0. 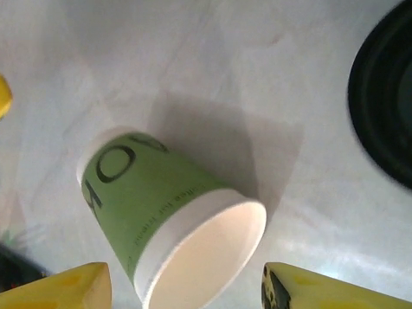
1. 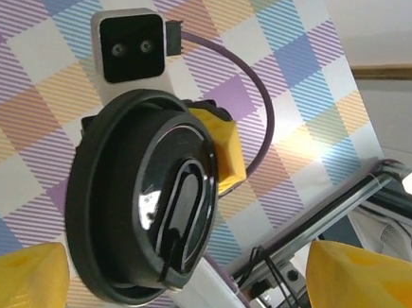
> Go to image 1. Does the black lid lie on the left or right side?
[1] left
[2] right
[1] left
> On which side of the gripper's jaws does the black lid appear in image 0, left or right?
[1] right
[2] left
[1] right
